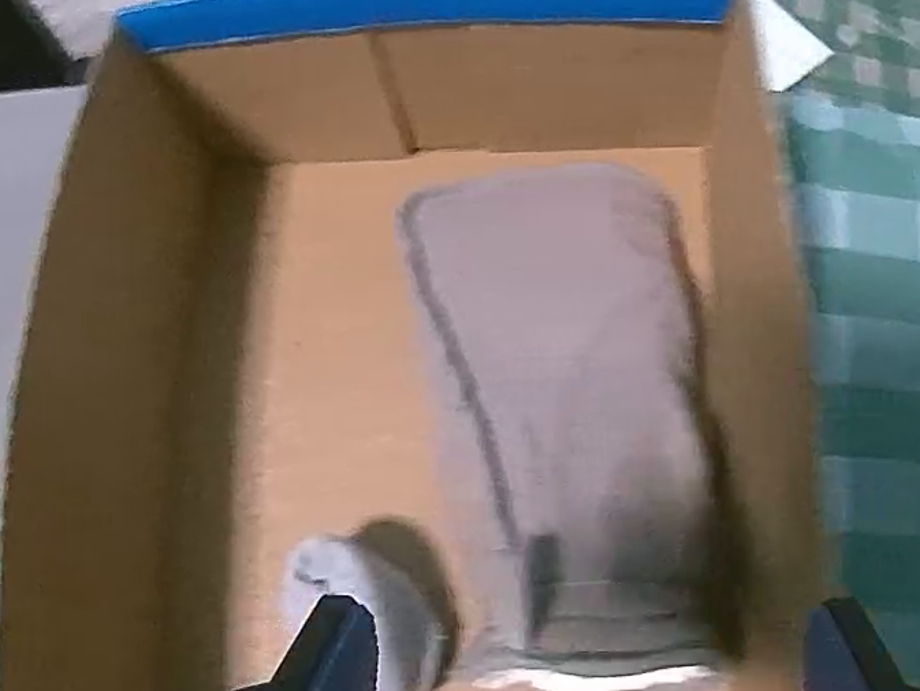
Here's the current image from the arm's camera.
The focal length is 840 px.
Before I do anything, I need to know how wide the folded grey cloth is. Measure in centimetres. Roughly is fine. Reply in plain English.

I'd put it at 9 cm.

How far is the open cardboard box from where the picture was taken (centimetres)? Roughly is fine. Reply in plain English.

Roughly 28 cm from the viewpoint.

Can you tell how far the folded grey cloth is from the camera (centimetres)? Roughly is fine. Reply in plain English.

Close to 28 cm.

